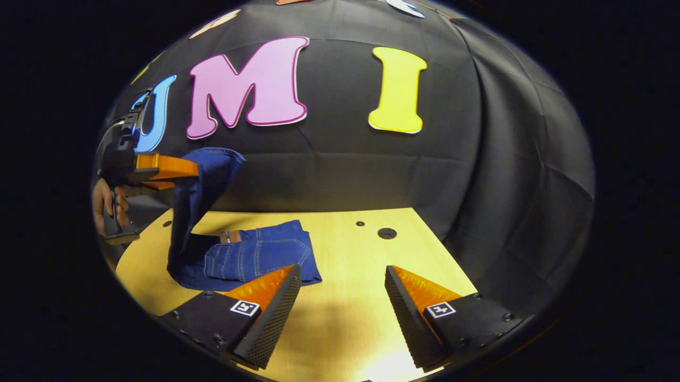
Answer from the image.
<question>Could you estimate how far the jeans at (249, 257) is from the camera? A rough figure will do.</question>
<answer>Approximately 303 mm</answer>
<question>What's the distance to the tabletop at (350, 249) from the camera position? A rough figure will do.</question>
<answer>Approximately 384 mm</answer>
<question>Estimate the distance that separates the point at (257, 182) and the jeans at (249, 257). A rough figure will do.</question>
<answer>Approximately 243 mm</answer>
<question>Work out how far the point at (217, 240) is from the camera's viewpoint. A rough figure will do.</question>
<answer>Approximately 346 mm</answer>
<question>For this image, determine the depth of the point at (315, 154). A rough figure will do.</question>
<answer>Approximately 409 mm</answer>
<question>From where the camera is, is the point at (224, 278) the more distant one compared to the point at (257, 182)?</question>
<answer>No</answer>
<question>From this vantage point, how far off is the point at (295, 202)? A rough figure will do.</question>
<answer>Approximately 508 mm</answer>
